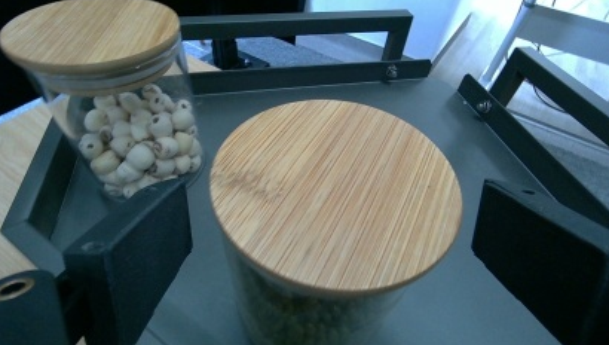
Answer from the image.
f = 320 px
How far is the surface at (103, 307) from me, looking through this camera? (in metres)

0.060

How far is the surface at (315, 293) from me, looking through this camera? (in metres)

0.068

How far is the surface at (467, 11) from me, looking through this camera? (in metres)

1.890

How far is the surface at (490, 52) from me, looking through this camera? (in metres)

1.818

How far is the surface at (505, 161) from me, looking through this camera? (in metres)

0.222

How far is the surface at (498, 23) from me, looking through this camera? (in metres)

2.081

